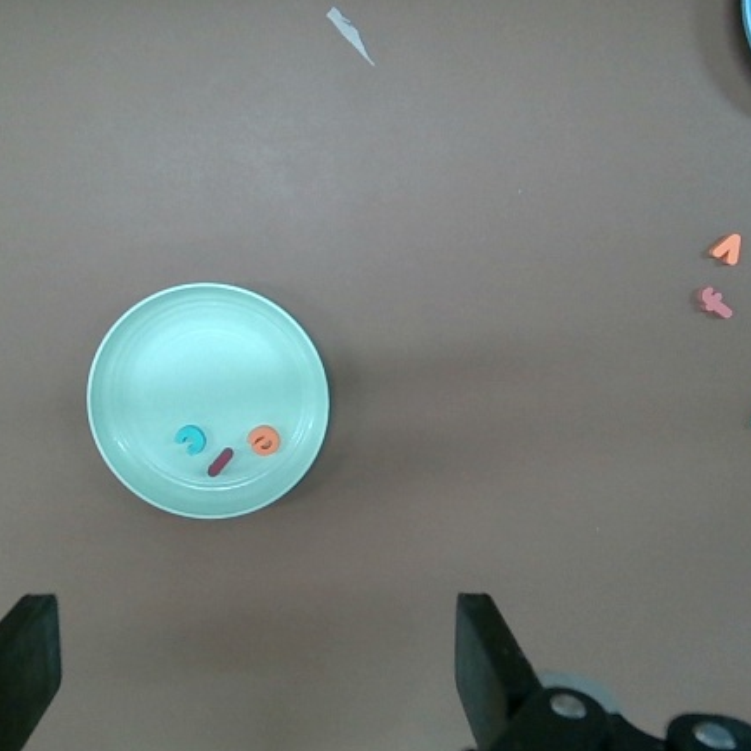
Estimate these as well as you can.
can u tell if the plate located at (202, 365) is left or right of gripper left
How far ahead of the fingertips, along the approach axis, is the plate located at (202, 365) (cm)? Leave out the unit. 40.4
